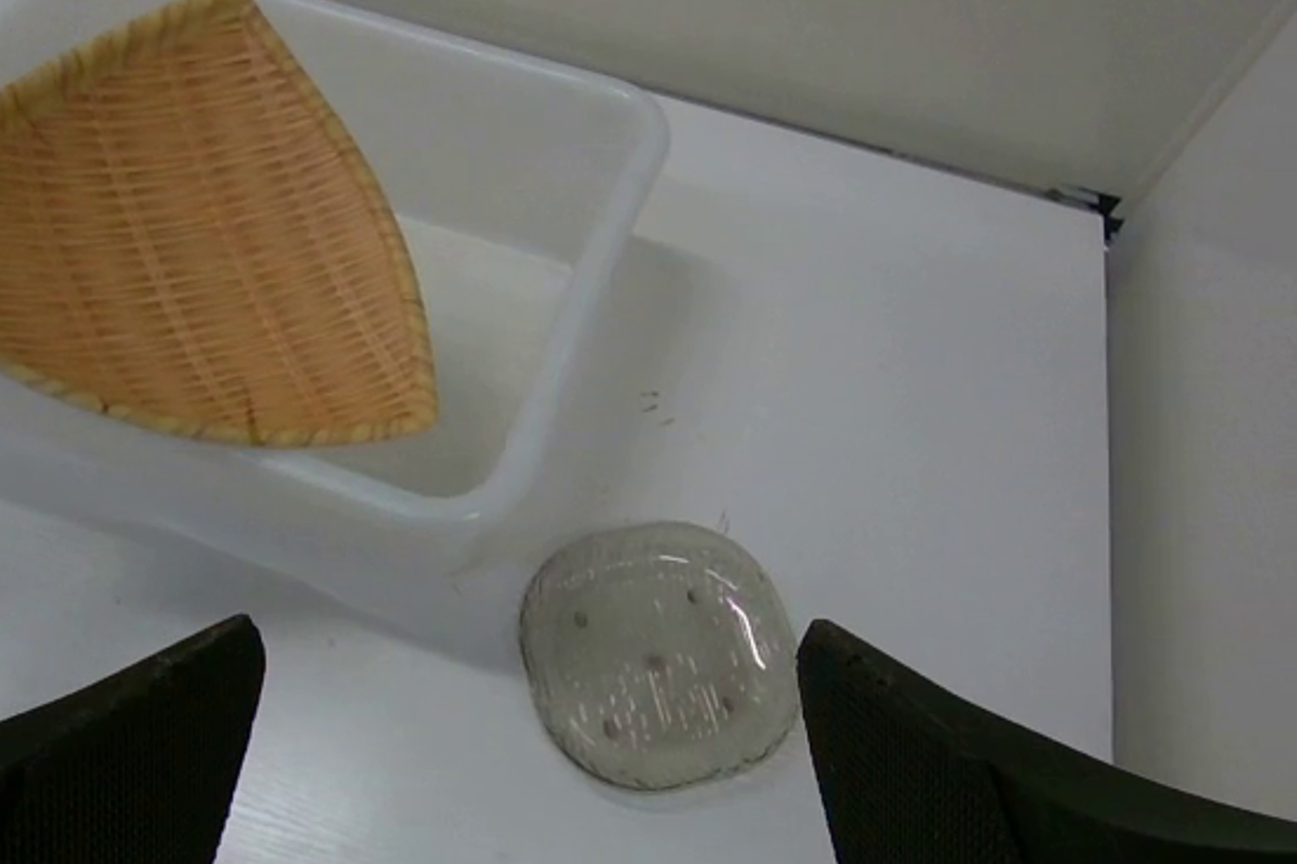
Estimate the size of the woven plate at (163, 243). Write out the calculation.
Physical span ≈ 17.3 cm
Edge pixels: (21, 78), (239, 441)
Span in pixels = sqrt((239 - 21)^2 + (441 - 78)^2) = 423 px
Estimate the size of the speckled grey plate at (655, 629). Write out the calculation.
Physical span ≈ 14.6 cm
Edge pixels: (530, 685), (787, 626)
Span in pixels = sqrt((787 - 530)^2 + (685 - 626)^2) = 264 px
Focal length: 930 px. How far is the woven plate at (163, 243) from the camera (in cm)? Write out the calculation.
Distance = focal length * physical span / span in pixels = 930 * 17.3 / 423 = 38.0 cm
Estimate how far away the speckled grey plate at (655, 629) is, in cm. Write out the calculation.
Distance = focal length * physical span / span in pixels = 930 * 14.6 / 264 = 51.4 cm
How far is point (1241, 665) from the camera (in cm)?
46.9
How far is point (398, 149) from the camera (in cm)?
59.9
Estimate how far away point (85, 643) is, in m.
0.474
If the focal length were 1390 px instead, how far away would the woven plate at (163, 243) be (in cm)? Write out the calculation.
Distance = focal length * physical span / span in pixels = 1390 * 17.3 / 423 = 56.8 cm
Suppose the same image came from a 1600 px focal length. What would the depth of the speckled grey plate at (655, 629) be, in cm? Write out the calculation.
Distance = focal length * physical span / span in pixels = 1600 * 14.6 / 264 = 88.5 cm
